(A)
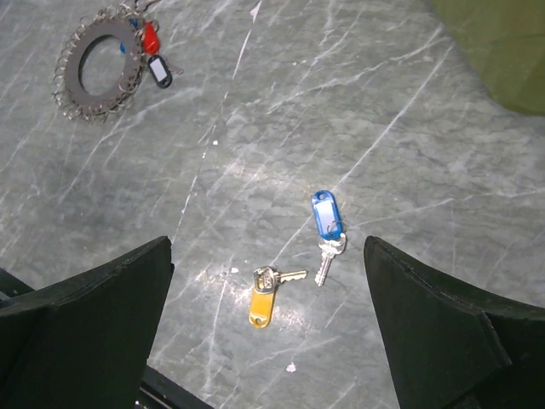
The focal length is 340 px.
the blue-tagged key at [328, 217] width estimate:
2.4 centimetres
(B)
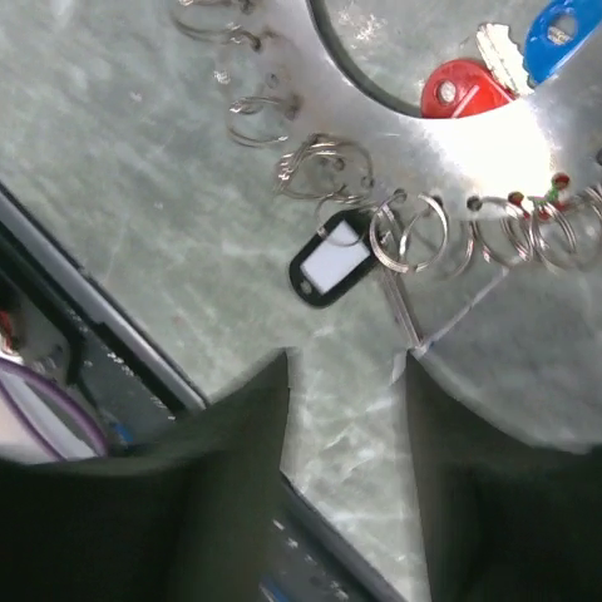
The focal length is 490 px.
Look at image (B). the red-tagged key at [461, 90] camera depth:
13.0 centimetres
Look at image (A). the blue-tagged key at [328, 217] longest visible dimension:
4.9 centimetres
